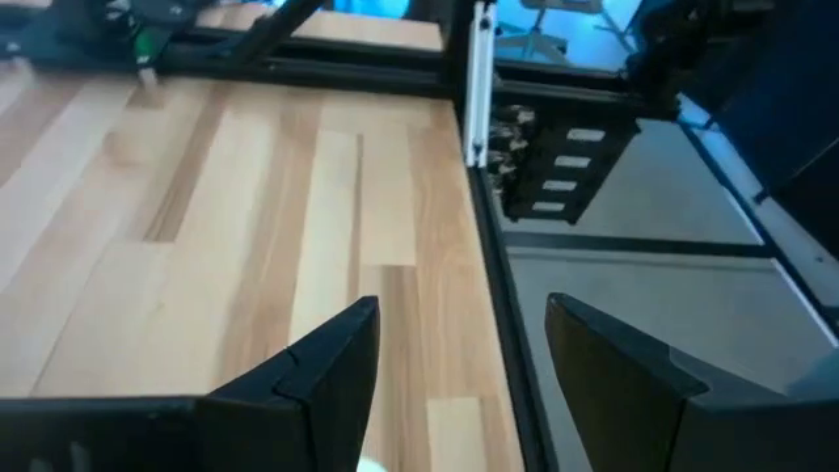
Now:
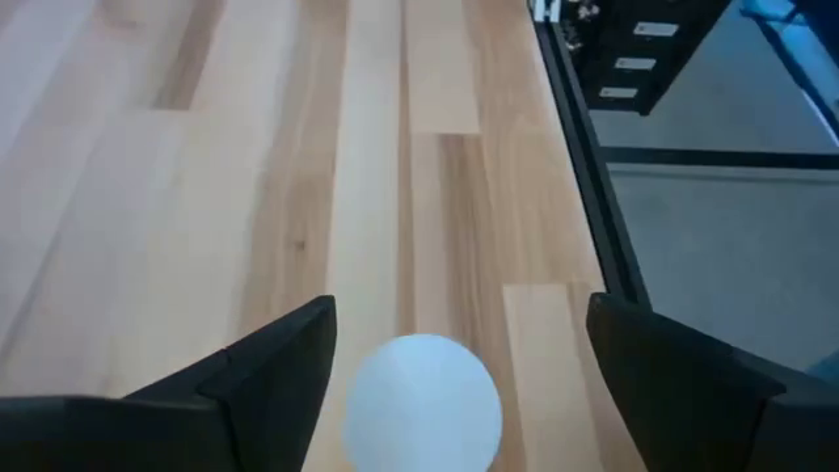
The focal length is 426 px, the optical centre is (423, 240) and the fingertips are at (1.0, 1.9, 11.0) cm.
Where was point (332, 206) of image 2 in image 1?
[289, 331]
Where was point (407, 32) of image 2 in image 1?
[362, 174]
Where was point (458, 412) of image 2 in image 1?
out of view
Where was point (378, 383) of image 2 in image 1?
out of view
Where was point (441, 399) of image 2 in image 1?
out of view
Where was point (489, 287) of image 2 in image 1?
[416, 403]
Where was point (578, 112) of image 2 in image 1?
[497, 246]
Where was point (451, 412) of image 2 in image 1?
out of view
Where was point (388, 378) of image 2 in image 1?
out of view
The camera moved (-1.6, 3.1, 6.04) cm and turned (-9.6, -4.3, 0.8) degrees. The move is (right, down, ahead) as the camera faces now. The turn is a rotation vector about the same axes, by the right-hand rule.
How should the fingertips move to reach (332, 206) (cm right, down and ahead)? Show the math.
Same point in image 1: (289, 331)
Lens distortion: small
With the camera's turn undone = (289, 331) rotated by (9.6, 4.3, -0.8) degrees = (327, 259)
Disparity in y = 259 - 206 = 53 px
Pixels from centre = 259 - 240 = 19 px
Depth = (focal length · move down - pixels from centre · move ahead) / disparity = (426 · 3.1 - 19 · 6.04) / 53 = (1320.6 - 114.76) / 53 = 1205.84 / 53 = 22.8 cm
Right of the camera = (x - centre x) · depth / focal length = (332 - 423) · 22.8 / 426 = -4.9 cm
Down from the camera = (y - centre y) · depth / focal length = (206 - 240) · 22.8 / 426 = -1.8 cm
From the fingertips = (right, down, depth) - fingertips = (-4.9, -1.8, 22.8) - (1.0, 1.9, 11.0) = (-5.9, -3.7, 11.8) cm
Between the fingers? no
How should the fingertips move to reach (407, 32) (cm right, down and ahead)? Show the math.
Same point in image 1: (362, 174)
Lens distortion: small
With the camera's turn undone = (362, 174) rotated by (9.6, 4.3, -0.8) degrees = (391, 100)
Disparity in y = 100 - 32 = 68 px
Pixels from centre = 100 - 240 = -140 px
Depth = (focal length · move down - pixels from centre · move ahead) / disparity = (426 · 3.1 - (-140) · 6.04) / 68 = (1320.6 - (-845.6)) / 68 = 2166.2 / 68 = 31.9 cm
Right of the camera = (x - centre x) · depth / focal length = (407 - 423) · 31.9 / 426 = -1.2 cm
Down from the camera = (y - centre y) · depth / focal length = (32 - 240) · 31.9 / 426 = -15.6 cm
From the fingertips = (right, down, depth) - fingertips = (-1.2, -15.6, 31.9) - (1.0, 1.9, 11.0) = (-2.2, -17.5, 20.9) cm
Between the fingers? no
